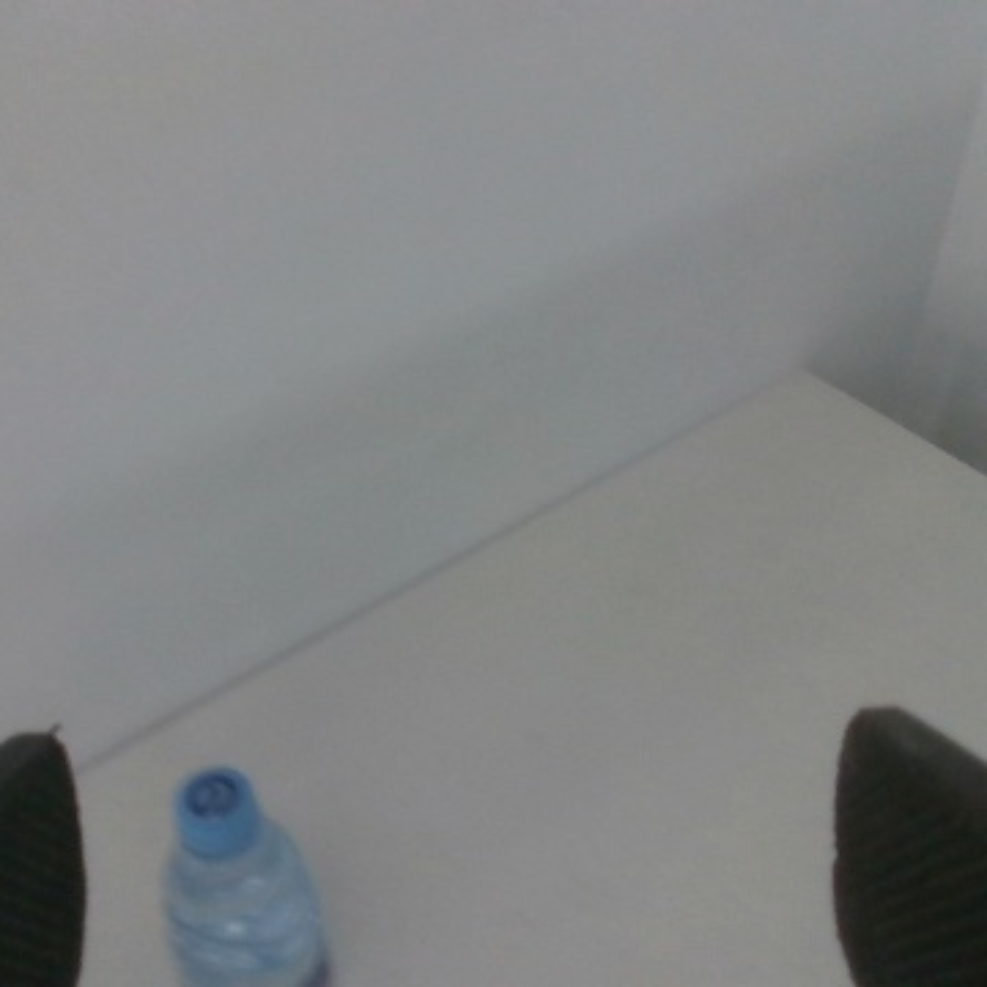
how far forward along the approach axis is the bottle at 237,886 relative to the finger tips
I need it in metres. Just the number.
0.298
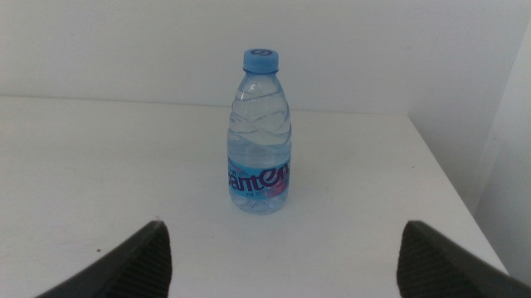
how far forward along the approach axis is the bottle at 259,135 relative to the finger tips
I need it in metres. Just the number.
0.228
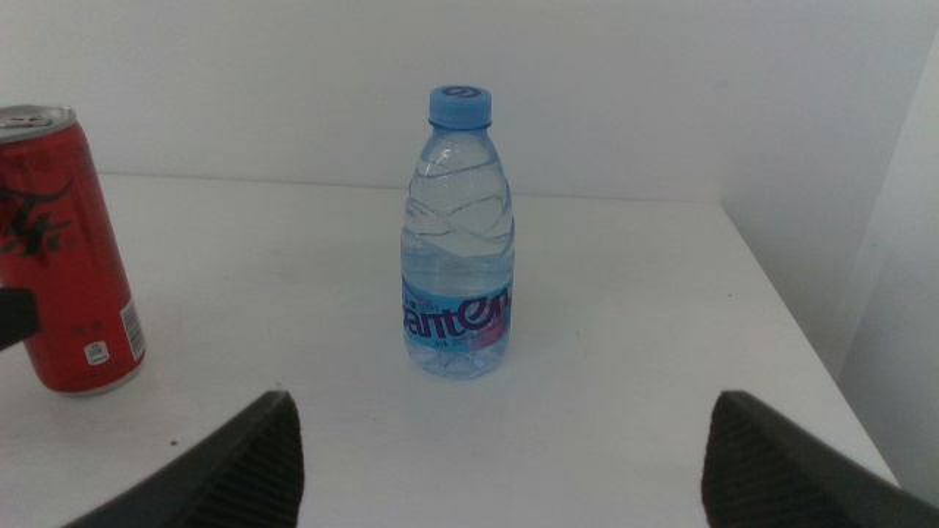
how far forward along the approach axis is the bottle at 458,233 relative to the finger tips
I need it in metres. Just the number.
0.227
